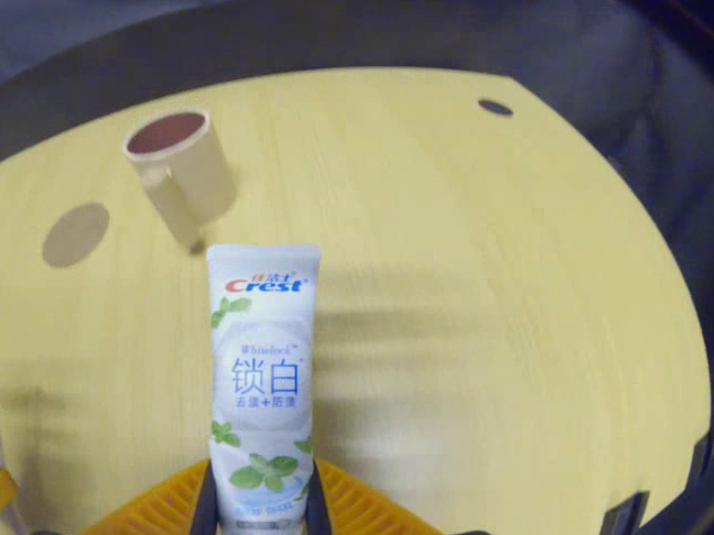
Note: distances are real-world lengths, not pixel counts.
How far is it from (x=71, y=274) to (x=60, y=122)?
0.392 meters

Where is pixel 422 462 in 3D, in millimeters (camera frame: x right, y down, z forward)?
(51, 136, 193)

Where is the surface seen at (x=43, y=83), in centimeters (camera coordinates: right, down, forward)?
(-43.1, -36.0, 30.8)

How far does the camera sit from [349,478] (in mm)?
112

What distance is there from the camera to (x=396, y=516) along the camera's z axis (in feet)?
0.277

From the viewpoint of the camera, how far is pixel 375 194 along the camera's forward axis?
0.320m

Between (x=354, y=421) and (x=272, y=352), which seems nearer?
(x=272, y=352)

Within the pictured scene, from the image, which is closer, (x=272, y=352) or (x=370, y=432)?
(x=272, y=352)

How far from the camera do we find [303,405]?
0.352ft

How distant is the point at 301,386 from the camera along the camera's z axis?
0.109 metres

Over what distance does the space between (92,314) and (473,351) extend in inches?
12.05

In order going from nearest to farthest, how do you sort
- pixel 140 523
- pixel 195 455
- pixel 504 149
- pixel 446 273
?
1. pixel 140 523
2. pixel 195 455
3. pixel 446 273
4. pixel 504 149

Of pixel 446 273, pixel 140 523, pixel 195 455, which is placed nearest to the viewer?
pixel 140 523

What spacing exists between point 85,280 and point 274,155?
23.7cm

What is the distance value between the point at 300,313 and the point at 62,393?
0.239 meters

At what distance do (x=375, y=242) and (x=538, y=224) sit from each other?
174mm

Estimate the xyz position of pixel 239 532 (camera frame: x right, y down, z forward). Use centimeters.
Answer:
(-3.5, 10.8, 8.8)

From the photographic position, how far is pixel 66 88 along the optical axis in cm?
34.4

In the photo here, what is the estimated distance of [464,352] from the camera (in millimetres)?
239

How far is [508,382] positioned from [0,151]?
82.7 centimetres

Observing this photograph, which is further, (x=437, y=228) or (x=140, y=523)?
(x=437, y=228)

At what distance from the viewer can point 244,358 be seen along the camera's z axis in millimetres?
106

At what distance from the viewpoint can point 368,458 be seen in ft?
0.631
